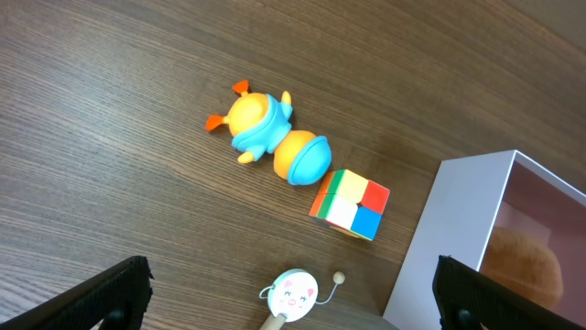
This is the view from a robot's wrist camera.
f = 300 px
fingertips → the two-by-two puzzle cube ... 17.7 cm
